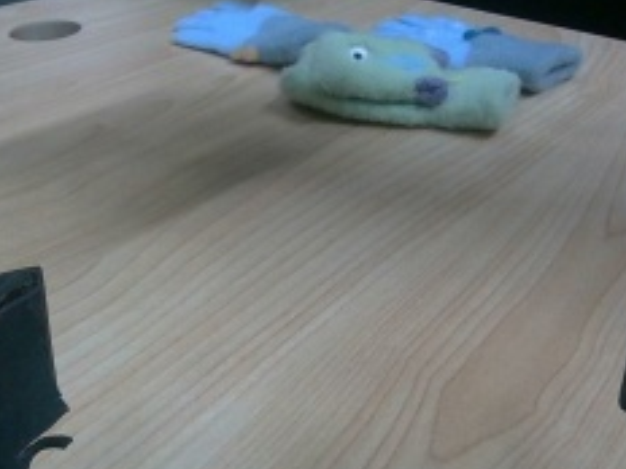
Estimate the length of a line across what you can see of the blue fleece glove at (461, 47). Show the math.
Actual size ~ 13.0 cm
Endpoints: (375, 27), (572, 74)
Apparent size = sqrt((572 - 375)**2 + (74 - 27)**2) = 203 px
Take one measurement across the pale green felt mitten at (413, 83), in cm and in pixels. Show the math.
Actual size ~ 11.4 cm
Endpoints: (288, 67), (515, 97)
Apparent size = sqrt((515 - 288)**2 + (97 - 67)**2) = 229 px
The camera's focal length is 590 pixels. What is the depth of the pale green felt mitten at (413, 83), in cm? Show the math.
Depth = focal length * actual size / apparent size = 590 * 11.4 / 229 = 29.4 cm
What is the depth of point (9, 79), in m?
0.344
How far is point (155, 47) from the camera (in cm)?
38.8
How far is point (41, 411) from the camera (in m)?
0.087
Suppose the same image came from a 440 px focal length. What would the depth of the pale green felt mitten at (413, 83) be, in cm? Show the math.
Depth = focal length * actual size / apparent size = 440 * 11.4 / 229 = 21.9 cm
